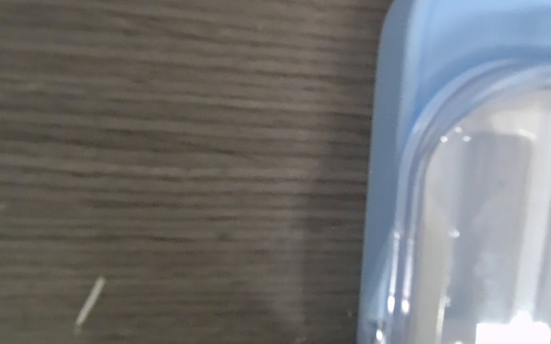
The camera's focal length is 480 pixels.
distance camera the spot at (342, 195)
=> Approximately 8.8 cm.
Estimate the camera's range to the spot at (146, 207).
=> Estimated at 8.2 cm.
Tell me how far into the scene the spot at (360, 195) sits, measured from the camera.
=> I'd say 8.9 cm.
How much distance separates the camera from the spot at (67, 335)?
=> 8.5 cm or so.
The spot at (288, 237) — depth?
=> The depth is 8.8 cm.
